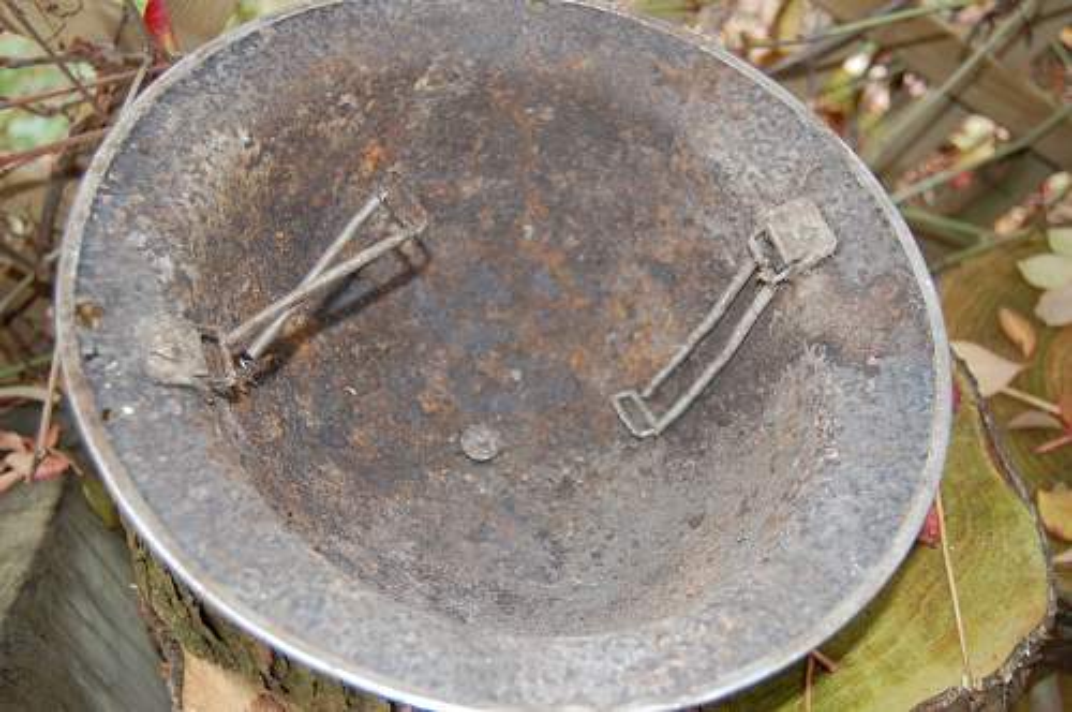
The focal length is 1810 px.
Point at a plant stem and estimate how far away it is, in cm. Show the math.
Pixel: (953, 592)
Endpoints: (940, 485), (970, 689)
Span in pixels = √((970 − 940)² + (689 − 485)²) = 206 px
Actual span ≈ 7.5 cm
Distance = focal length × actual span / span in pixels = 1810 × 7.5 / 206 = 65.9 cm
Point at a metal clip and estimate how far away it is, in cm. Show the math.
Pixel: (772, 269)
Endpoints: (631, 432), (817, 209)
Span in pixels = √((817 − 631)² + (432 − 209)²) = 290 px
Actual span ≈ 9.2 cm
Distance = focal length × actual span / span in pixels = 1810 × 9.2 / 290 = 57.4 cm
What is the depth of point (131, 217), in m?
0.532
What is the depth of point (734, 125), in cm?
59.5
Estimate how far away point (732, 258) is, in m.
0.604
